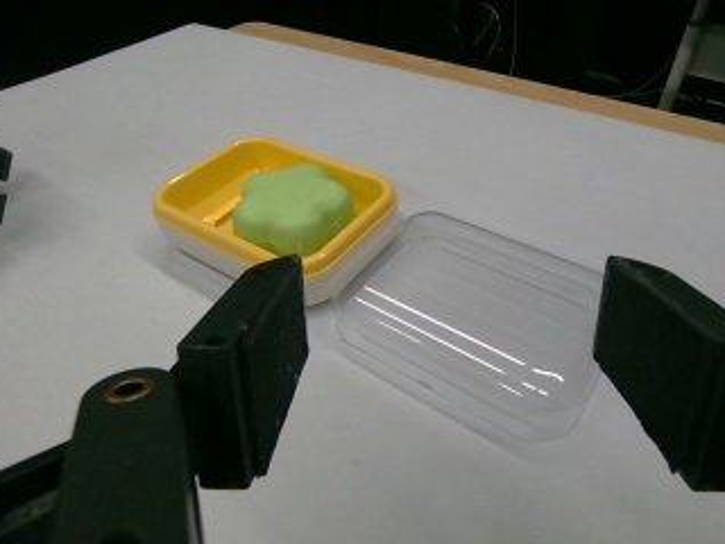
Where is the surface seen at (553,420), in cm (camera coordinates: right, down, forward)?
(8.4, 6.5, 20.8)

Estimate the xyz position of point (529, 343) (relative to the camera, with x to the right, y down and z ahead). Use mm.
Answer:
(83, 35, 238)

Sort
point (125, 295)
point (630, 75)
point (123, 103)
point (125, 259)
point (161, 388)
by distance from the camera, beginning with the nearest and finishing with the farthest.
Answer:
1. point (161, 388)
2. point (125, 295)
3. point (125, 259)
4. point (123, 103)
5. point (630, 75)

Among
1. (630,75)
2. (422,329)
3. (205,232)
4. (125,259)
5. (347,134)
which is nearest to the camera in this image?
(422,329)

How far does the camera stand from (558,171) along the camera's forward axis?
1.127 feet

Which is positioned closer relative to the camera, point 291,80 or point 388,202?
point 388,202

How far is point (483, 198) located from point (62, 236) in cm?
28.0

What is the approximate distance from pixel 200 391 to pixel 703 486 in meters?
0.074

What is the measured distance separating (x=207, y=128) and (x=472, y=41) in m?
1.653

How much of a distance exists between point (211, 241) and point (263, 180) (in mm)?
45

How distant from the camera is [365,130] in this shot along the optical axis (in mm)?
408

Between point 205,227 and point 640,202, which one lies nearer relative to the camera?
point 205,227

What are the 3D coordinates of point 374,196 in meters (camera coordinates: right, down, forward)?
(0.008, -0.045, 0.294)

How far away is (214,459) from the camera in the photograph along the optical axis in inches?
2.88

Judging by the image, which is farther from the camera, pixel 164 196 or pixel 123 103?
pixel 123 103

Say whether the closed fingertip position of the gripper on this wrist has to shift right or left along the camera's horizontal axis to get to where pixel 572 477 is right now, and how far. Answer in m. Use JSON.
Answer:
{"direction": "right", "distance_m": 0.065}

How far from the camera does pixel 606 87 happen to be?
1786mm

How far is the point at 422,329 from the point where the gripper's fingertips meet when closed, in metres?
0.143

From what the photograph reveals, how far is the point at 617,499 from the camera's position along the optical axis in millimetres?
182

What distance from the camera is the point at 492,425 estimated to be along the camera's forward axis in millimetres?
210

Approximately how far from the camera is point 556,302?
0.254m

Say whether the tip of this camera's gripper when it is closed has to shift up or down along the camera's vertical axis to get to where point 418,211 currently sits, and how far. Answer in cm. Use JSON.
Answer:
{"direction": "up", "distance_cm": 4.6}

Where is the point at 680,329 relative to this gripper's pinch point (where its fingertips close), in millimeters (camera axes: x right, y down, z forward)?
(29, 2, -41)

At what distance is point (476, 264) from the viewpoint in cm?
28.2

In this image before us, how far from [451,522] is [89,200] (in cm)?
32.8

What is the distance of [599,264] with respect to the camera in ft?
0.898

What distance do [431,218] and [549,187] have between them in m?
0.090
